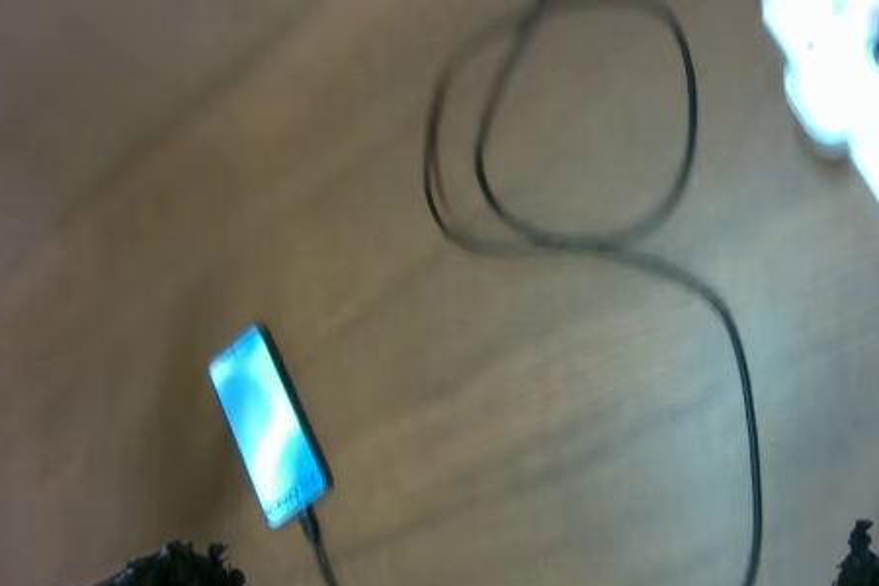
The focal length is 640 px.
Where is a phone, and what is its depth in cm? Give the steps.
Location: (282, 452)
Edge pixels: (231, 343), (304, 508)
Apparent span = sqrt((304 - 231)^2 + (508 - 343)^2) = 180 px
Physical span: about 16.2 cm
Distance from the camera = focal length * physical span / apparent span = 640 * 16.2 / 180 = 57.6 cm
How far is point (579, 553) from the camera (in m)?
0.42
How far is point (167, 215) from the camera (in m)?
0.62
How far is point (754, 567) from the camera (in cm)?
37.3
